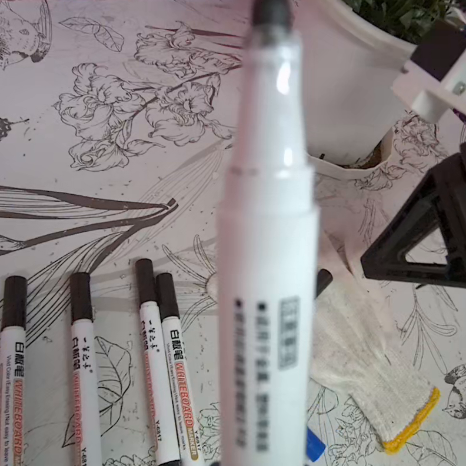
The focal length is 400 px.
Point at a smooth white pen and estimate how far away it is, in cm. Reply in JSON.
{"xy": [266, 209], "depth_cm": 4.7}
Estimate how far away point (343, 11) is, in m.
0.30
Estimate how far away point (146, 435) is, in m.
0.25
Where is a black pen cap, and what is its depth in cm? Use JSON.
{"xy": [15, 283], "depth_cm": 26.1}
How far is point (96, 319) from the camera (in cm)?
27.8
